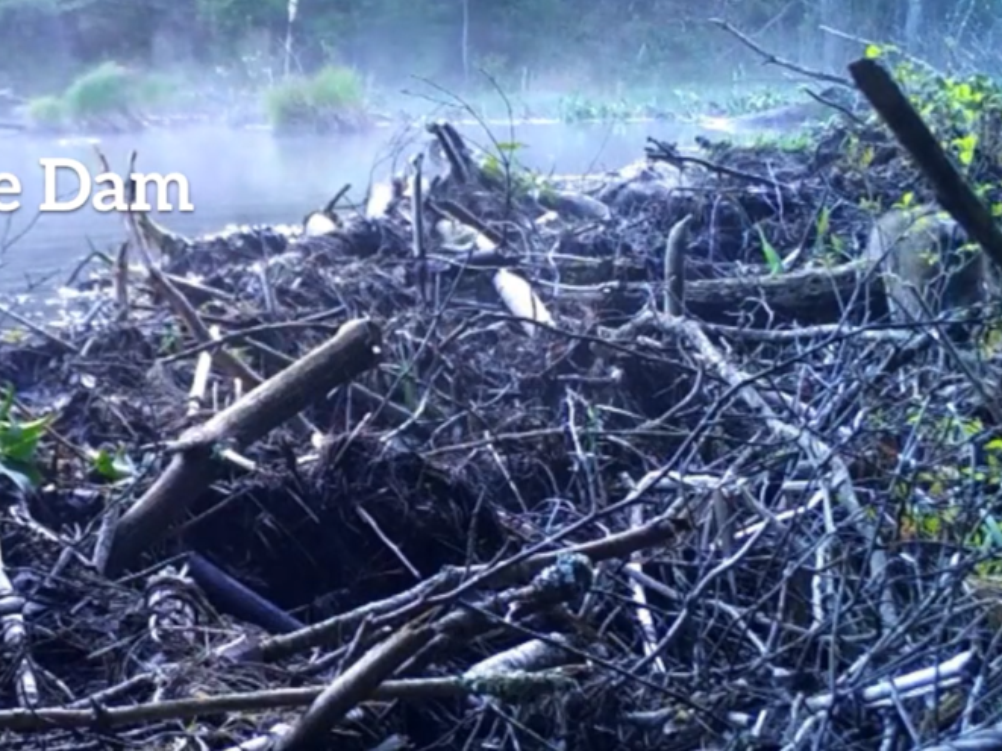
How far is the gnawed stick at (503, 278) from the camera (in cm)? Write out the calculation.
Endpoints: (449, 200), (542, 325)
Real size ~ 38.2 cm
Size in pixels = sqrt((542 - 449)**2 + (325 - 200)**2) = 156 px
Focal length ~ 1520 px
Depth = focal length * real size / size in pixels = 1520 * 38.2 / 156 = 372.2 cm
